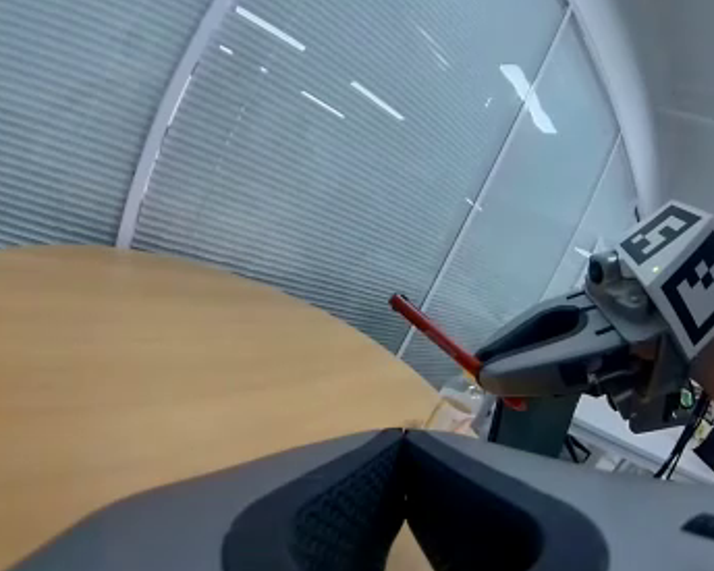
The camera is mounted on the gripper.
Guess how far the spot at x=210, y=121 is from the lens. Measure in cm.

Approx. 69.4 cm

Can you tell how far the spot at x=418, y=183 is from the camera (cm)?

Approx. 104.4 cm

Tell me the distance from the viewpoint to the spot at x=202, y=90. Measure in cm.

Approx. 65.1 cm

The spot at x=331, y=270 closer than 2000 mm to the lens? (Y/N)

Y

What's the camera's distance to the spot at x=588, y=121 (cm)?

Approx. 134.5 cm

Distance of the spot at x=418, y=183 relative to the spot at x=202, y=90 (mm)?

Approx. 713 mm

